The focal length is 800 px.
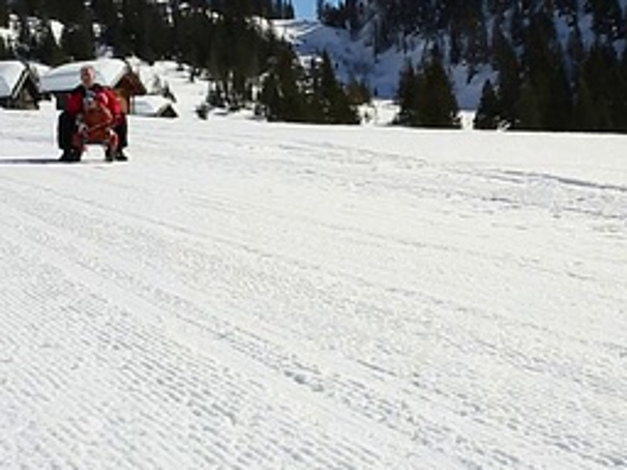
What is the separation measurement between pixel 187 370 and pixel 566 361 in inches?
61.5

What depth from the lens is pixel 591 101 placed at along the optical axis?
74.0m

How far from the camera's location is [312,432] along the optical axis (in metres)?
2.70

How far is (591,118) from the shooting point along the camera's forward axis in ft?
237

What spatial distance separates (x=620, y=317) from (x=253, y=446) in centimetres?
222

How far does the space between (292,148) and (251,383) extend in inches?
505

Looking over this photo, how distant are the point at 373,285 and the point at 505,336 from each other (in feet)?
3.98

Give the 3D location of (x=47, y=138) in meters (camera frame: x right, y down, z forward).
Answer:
(-6.39, -2.36, 19.68)

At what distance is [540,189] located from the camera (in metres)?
9.23

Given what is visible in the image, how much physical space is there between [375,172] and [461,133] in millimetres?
10668

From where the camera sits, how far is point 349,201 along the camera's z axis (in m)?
8.69

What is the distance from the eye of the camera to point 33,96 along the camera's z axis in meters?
63.0

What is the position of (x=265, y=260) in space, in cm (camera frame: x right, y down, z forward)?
(-32, 17, 548)

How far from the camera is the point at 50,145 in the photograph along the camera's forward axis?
17.8 metres

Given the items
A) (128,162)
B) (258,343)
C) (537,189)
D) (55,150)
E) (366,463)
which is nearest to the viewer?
(366,463)

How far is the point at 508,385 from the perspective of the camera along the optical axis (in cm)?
306

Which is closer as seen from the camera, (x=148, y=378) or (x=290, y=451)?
(x=290, y=451)

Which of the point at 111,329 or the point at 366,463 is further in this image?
the point at 111,329

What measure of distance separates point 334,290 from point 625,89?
80508 millimetres

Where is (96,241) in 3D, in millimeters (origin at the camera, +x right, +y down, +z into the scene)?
(-1644, 39, 6239)

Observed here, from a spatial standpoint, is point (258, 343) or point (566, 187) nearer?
point (258, 343)

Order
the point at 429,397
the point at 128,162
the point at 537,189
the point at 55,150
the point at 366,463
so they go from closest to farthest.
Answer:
the point at 366,463, the point at 429,397, the point at 537,189, the point at 128,162, the point at 55,150

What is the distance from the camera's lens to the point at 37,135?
2043cm
